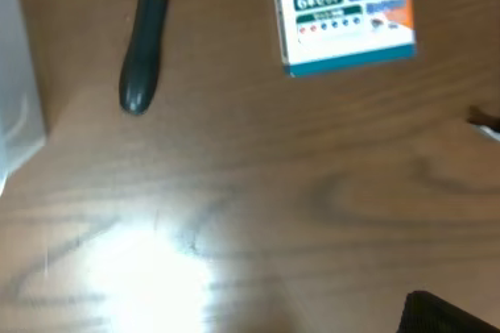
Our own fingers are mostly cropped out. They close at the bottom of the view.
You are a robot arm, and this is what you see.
Q1. Give the end-effector-frame move to the stubby yellow-and-black screwdriver, all three parts.
A. left by 33 mm, then up by 19 mm, then forward by 195 mm B. right by 33 mm, then up by 19 mm, then forward by 195 mm
A1. A.

